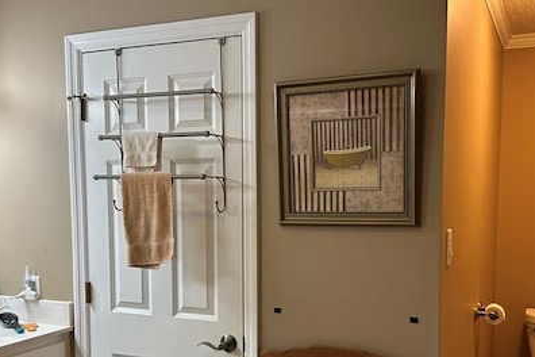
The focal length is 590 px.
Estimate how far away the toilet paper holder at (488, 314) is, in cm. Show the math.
Edges: (473, 313), (506, 313)
True size ≈ 14.1 cm
Apparent size = 506 − 473 = 33 px
Depth = focal length × true size / apparent size = 590 × 14.1 / 33 = 252.1 cm
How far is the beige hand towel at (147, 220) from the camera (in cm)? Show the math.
Edges: (146, 172), (149, 268)
True size ≈ 34.4 cm
Apparent size = √((149 − 146)² + (268 − 172)²) = 96 px
Depth = focal length × true size / apparent size = 590 × 34.4 / 96 = 211.4 cm
